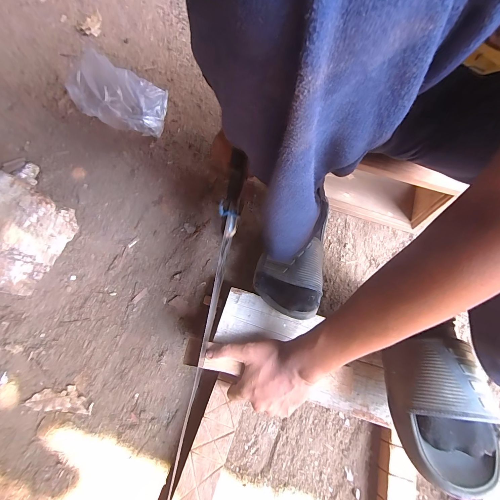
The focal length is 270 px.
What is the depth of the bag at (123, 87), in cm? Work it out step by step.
Edge pixels: (69, 70), (164, 125)
Actual size ≈ 26.4 cm
Apparent size = √((164 − 69)² + (125 − 70)²) = 110 px
Depth = focal length × actual size ÷ apparent size = 270 × 26.4 ÷ 110 = 64.8 cm
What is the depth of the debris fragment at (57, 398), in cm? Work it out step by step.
Edge pixels: (24, 401), (92, 406)
Actual size ≈ 10.7 cm
Apparent size = √((92 − 24)² + (406 − 401)²) = 68 px
Depth = focal length × actual size ÷ apparent size = 270 × 10.7 ÷ 68 = 42.5 cm
